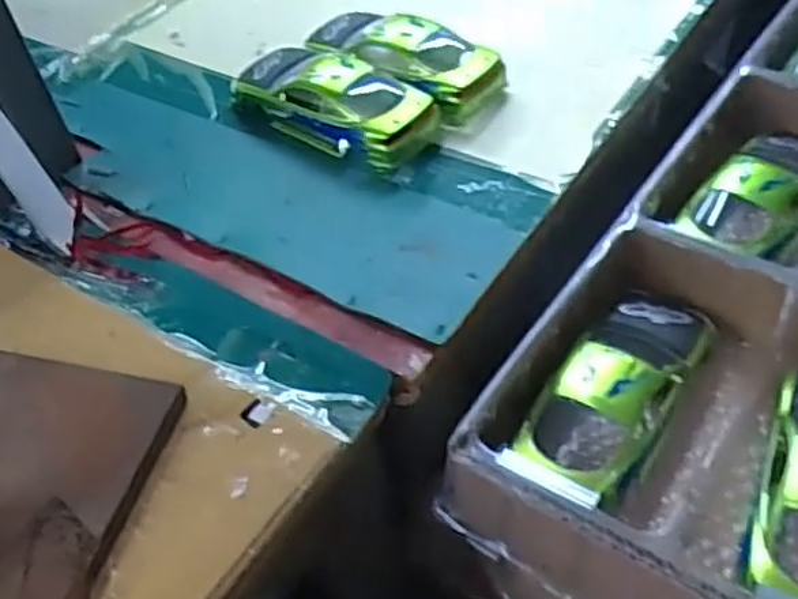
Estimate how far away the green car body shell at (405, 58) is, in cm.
48.2
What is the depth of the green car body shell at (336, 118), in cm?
46.1
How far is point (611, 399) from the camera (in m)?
0.333
